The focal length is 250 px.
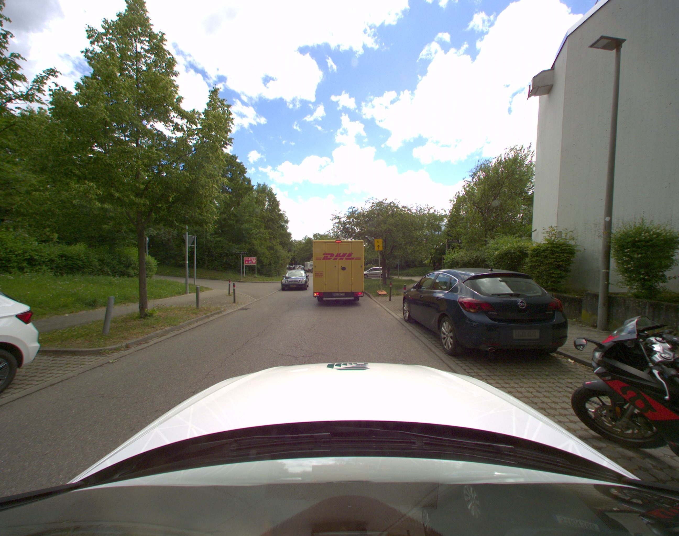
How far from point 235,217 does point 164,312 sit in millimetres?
20292

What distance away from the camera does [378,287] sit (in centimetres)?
1650

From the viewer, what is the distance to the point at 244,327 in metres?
6.70

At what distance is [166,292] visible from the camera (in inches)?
472

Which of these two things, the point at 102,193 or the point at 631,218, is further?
the point at 631,218

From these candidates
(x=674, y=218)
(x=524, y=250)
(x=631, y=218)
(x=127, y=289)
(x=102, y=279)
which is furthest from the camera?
(x=102, y=279)

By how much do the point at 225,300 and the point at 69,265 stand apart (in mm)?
6918

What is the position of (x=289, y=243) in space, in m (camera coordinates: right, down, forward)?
(-8.29, -3.45, 38.21)

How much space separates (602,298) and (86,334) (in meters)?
10.9

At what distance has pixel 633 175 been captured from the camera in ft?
20.7

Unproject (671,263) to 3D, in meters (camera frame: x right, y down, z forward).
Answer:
(7.21, -0.06, 5.61)

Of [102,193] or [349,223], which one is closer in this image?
[102,193]

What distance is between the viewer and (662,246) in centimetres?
484

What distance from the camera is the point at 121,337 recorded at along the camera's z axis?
17.2ft

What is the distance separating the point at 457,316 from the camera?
402 centimetres

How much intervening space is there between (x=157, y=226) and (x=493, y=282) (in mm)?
8521

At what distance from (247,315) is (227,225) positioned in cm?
2490

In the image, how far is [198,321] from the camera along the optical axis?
7.26m

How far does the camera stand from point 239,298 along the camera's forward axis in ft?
40.6

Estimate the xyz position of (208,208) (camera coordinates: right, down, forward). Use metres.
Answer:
(-3.89, -1.65, 7.29)

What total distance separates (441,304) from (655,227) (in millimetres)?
5813

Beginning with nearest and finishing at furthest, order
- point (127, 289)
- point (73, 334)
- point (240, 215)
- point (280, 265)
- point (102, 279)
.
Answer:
1. point (73, 334)
2. point (127, 289)
3. point (102, 279)
4. point (240, 215)
5. point (280, 265)

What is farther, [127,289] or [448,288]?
[127,289]
